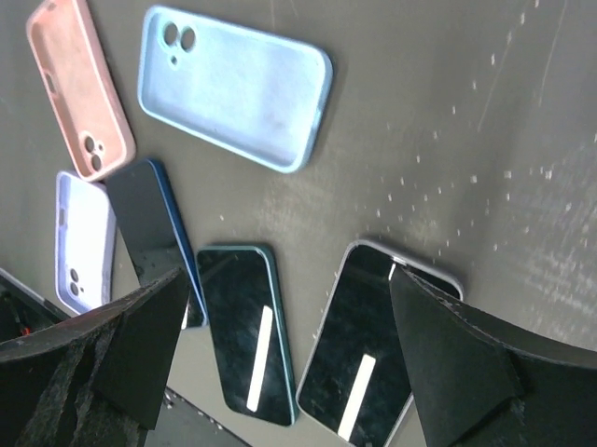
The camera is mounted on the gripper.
Prompt: Is the light blue case at (247,90) narrower than 160 mm or not?
A: Yes
B: No
Response: A

Prompt: Should the pink phone case at (61,30) go left or right if it is to be horizontally centred in this photo?
A: right
B: left
Response: A

Prompt: Compared with the pink phone case at (61,30), is the light blue case at (247,90) on the right or the left in the picture?
A: right
B: left
Response: A

